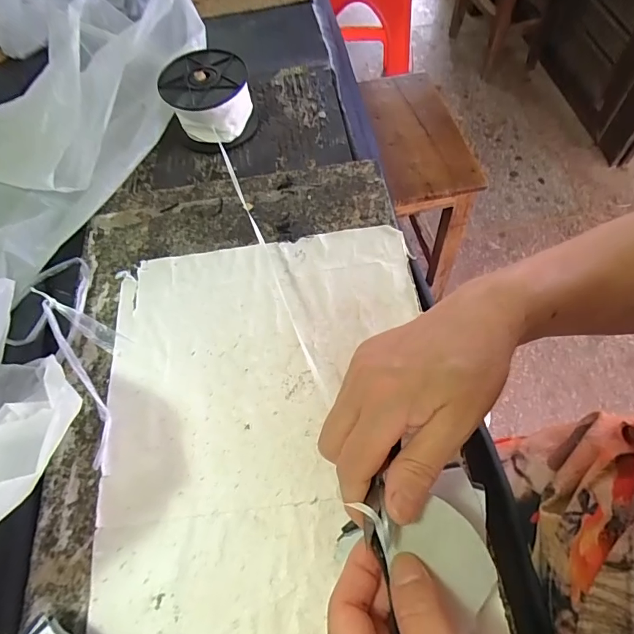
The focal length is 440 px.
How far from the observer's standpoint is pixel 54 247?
419 mm

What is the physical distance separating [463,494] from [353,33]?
5.891 ft

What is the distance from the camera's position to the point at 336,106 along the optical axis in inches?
20.17

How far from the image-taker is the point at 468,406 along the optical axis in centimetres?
22.3

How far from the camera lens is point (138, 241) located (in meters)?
0.421

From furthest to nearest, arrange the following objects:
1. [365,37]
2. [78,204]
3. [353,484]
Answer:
[365,37] > [78,204] > [353,484]

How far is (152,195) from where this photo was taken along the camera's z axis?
1.481 ft

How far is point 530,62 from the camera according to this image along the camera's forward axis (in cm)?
171.6

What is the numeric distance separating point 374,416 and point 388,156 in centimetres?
68.2

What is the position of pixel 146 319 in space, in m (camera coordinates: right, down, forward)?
(-0.146, 0.002, 0.377)

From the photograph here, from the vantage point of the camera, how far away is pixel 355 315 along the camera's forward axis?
0.369 m

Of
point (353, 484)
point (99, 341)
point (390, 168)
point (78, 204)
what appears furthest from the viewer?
point (390, 168)

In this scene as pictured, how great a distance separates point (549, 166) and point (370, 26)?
81.0 cm

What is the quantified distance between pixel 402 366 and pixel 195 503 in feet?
0.579

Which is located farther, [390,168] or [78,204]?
[390,168]

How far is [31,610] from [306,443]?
199mm

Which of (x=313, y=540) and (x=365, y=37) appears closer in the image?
(x=313, y=540)

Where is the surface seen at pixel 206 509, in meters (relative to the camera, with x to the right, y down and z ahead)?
(-0.075, 0.131, 0.300)

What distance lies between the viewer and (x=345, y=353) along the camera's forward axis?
1.155ft

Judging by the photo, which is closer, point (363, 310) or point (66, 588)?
point (66, 588)

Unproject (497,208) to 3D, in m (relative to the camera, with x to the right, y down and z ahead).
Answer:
(0.570, -0.343, 1.394)

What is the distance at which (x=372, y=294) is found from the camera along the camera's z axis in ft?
1.237

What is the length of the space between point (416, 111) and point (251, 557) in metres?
0.847
